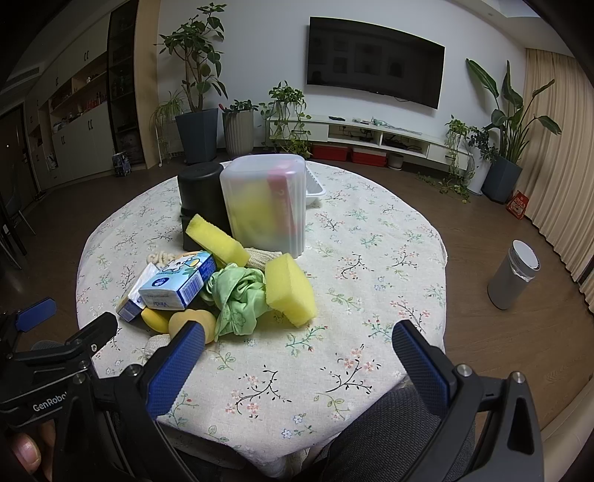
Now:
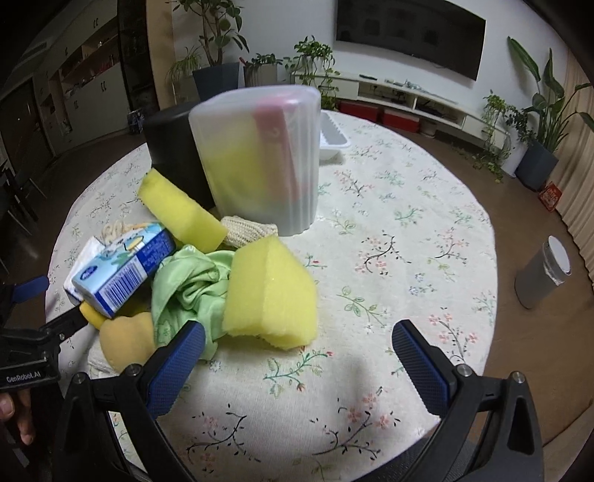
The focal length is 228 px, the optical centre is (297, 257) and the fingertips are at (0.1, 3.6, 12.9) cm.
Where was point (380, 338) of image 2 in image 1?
[357, 316]
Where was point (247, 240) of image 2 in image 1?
[262, 262]
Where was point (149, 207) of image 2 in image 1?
[197, 240]
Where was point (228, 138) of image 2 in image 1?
[250, 195]
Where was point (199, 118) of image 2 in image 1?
[229, 180]
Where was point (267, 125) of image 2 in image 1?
[276, 188]
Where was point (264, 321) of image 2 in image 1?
[291, 306]
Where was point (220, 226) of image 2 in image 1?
[246, 253]
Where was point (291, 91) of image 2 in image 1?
[288, 162]
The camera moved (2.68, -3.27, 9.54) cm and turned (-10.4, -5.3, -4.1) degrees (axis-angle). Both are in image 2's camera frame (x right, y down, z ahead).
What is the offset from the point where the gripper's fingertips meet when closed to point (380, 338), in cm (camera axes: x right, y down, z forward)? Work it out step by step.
Same point in image 1: (357, 316)
Lens distortion: small
Without the rotation = (357, 316) rotated by (10.4, 5.3, 4.1) degrees = (375, 279)
Parallax in y = 279 − 338 = -59 px
Pixels from centre = 279 − 257 = 22 px
Depth = (focal length × move down − pixels from centre × move ahead) / parallax = (228 × (-3.27) − 22 × 9.54) / (-59) = (-745.56 − 209.88) / (-59) = -955.44 / (-59) = 16.2 cm
Right of the camera ≈ 6.5 cm
Down from the camera ≈ 6.3 cm
Offset = (right, down, depth) − fingertips = (6.5, 6.3, 16.2) − (0.1, 3.6, 12.9) = (6.4, 2.7, 3.3) cm
Between the fingers? no
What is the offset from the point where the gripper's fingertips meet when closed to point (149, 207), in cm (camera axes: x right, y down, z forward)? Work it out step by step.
Same point in image 1: (197, 240)
Lens distortion: too large to triangulate
Depth ≈ 13.9 cm
Right of the camera ≈ -10.9 cm
Down from the camera ≈ -3.7 cm
Offset = (right, down, depth) − fingertips = (-10.9, -3.7, 13.9) − (0.1, 3.6, 12.9) = (-11.0, -7.3, 1.0) cm
Between the fingers? no
